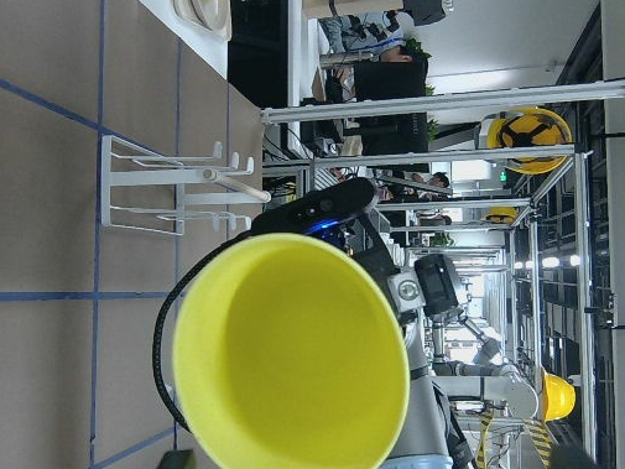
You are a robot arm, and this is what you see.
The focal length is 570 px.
From the viewpoint of this photo, the surface at (68, 133) is 0.76m away.
From the viewpoint of this photo, the surface at (349, 1) is 2.30m away.
From the viewpoint of this photo, the surface at (161, 9) is 1.15m away.
From the viewpoint of this photo, the surface at (266, 396) is 0.23m away.
From the viewpoint of this photo, the surface at (110, 401) is 0.83m away.
From the viewpoint of this photo, the surface at (93, 178) is 0.81m away.
Taking depth into account, the surface at (228, 22) and the surface at (110, 401) are 1.00m apart.
